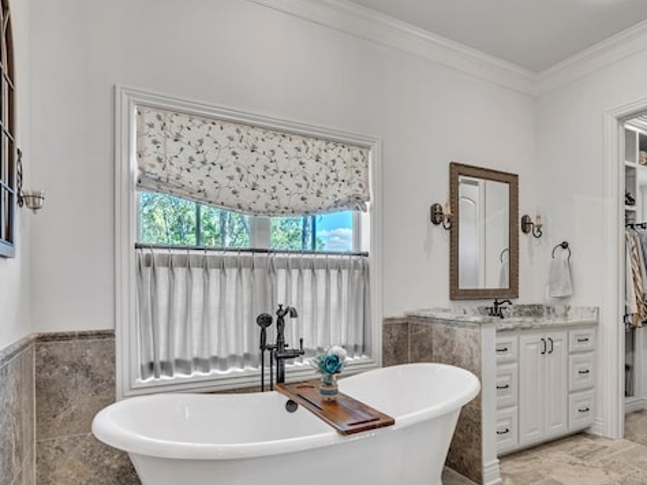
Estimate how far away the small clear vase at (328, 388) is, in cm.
211.9
